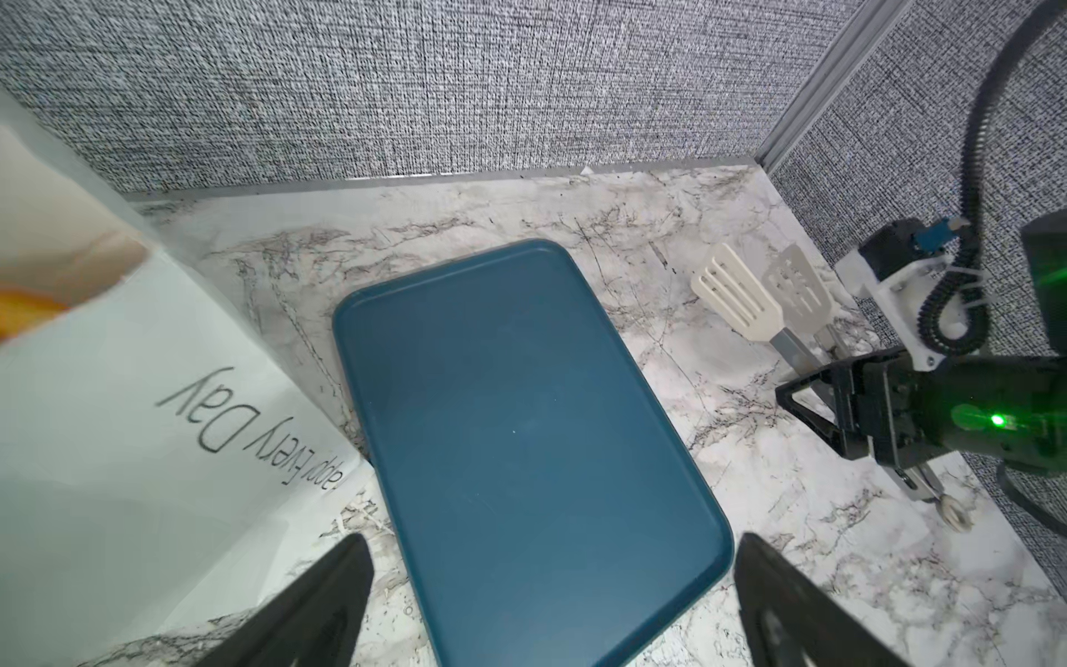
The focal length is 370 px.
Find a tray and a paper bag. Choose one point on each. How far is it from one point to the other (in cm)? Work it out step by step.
Tray: pixel (520, 432), depth ≈ 35.5 cm
Paper bag: pixel (115, 415), depth ≈ 10.1 cm
Difference in the image plane ≈ 11.1 cm
Depth difference = 35.5 − 10.1 = 25.4 cm
Distance = √(difference in the image plane² + depth difference²) = √(11.1² + 25.4²) = 27.7 cm
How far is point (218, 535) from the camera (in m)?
0.174
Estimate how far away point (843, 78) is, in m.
0.572
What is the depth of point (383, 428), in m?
0.332
